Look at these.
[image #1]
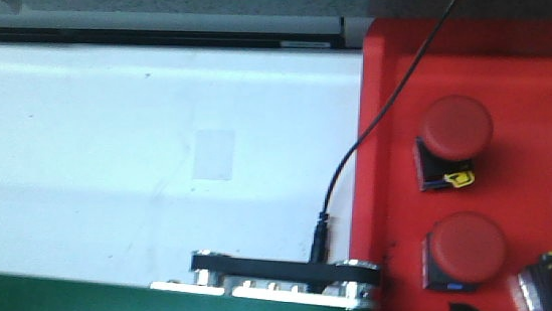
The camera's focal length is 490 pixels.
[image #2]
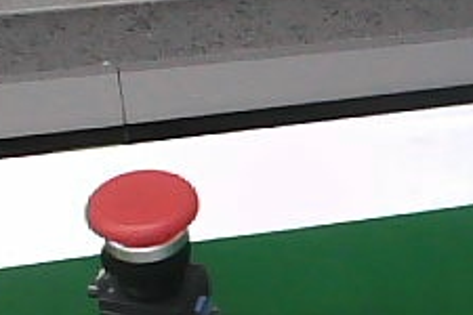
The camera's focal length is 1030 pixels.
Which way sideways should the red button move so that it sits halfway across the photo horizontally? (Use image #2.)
Right.
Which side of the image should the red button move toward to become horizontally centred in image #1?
Left.
